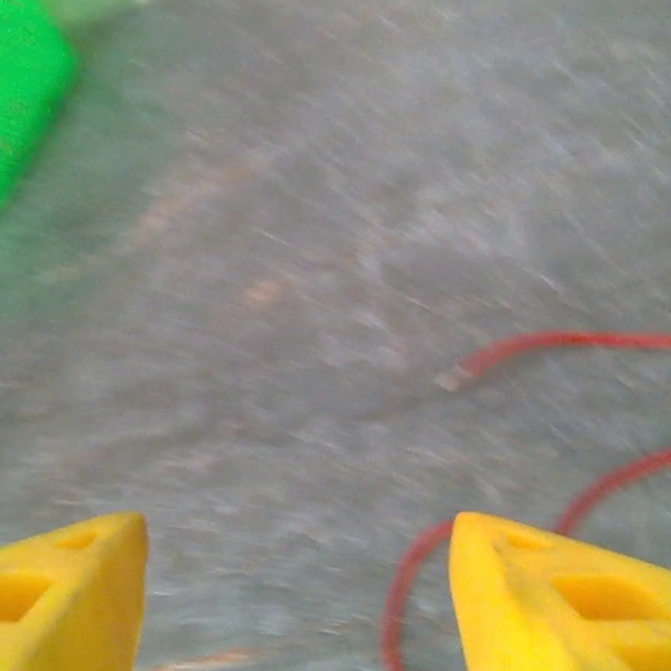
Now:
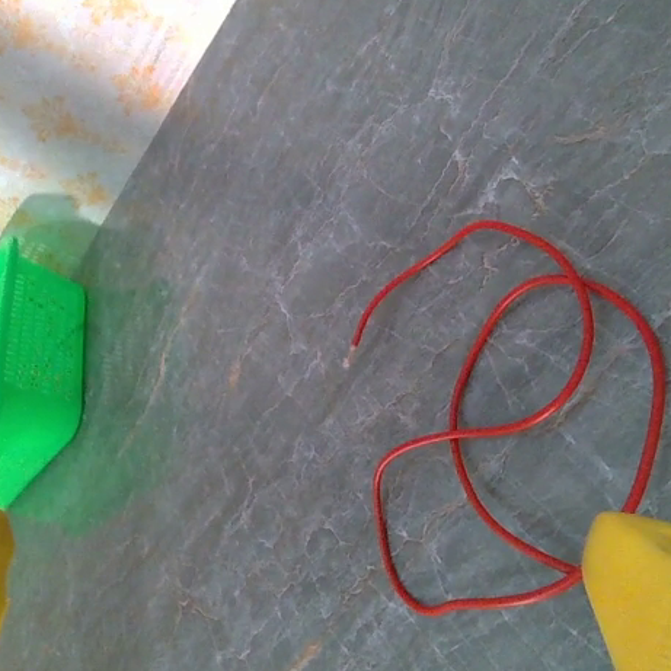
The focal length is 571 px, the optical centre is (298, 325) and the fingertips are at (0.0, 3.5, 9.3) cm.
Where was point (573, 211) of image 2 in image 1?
out of view
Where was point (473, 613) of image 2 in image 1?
out of view
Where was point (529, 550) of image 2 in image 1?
out of view
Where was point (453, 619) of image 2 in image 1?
out of view
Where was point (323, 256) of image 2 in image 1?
[456, 244]
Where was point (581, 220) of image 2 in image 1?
out of view
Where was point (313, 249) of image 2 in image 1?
[445, 227]
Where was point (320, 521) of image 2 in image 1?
[312, 528]
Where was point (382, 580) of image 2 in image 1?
[371, 639]
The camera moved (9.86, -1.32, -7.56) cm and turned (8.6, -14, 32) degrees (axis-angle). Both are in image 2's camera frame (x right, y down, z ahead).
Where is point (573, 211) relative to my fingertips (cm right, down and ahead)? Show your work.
Match in image 1: out of view, so can't triangulate
Depth ≈ 21.1 cm
Right of the camera ≈ 10.3 cm
Down from the camera ≈ -4.3 cm
From the fingertips = (right, down, depth) - fingertips = (10.3, -4.3, 21.1) - (0.0, 3.5, 9.3) = (10.3, -7.8, 11.8) cm
Would the fingertips close on that exact spot? no
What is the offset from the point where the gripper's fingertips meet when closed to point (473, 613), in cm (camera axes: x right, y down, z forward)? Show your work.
Match in image 1: out of view, so can't triangulate
Depth ≈ 20.8 cm
Right of the camera ≈ 6.5 cm
Down from the camera ≈ 10.6 cm
From the fingertips = (right, down, depth) - fingertips = (6.5, 10.6, 20.8) - (0.0, 3.5, 9.3) = (6.5, 7.1, 11.5) cm
Would the fingertips close on that exact spot? no
